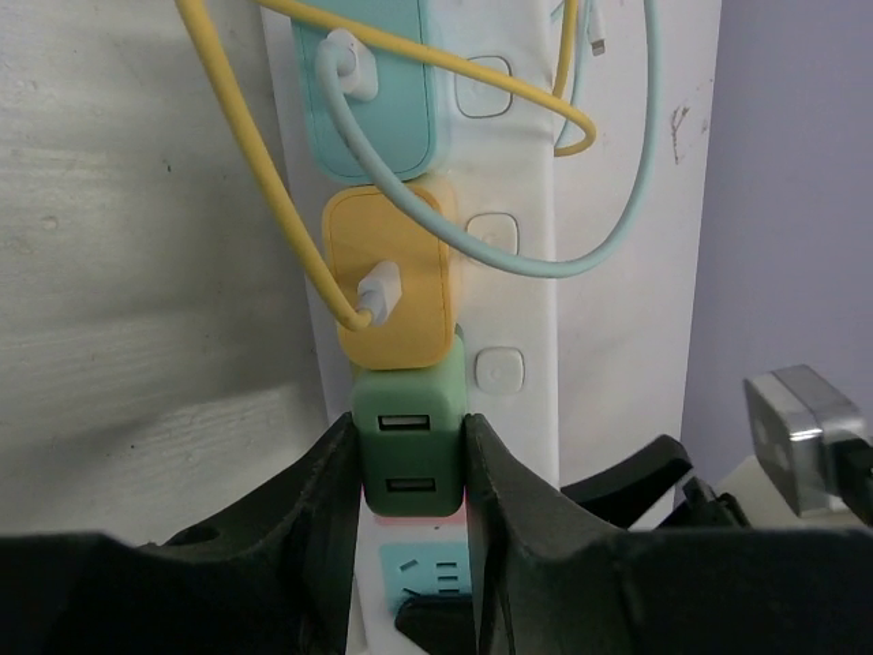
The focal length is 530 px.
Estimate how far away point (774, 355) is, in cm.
55.2
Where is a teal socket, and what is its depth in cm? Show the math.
Position in the image: (407, 412)
Edge pixels: (356, 426), (460, 426)
Apparent span = 460 - 356 = 104 px
True span ~ 2.5 cm
Distance from the camera = focal length * true span / apparent span = 530 * 2.5 / 104 = 12.7 cm
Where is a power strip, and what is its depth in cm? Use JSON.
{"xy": [495, 137], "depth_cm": 14.0}
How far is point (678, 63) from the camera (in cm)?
41.5
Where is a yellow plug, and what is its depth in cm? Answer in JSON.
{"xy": [368, 232], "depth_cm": 11.8}
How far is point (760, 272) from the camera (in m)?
0.544
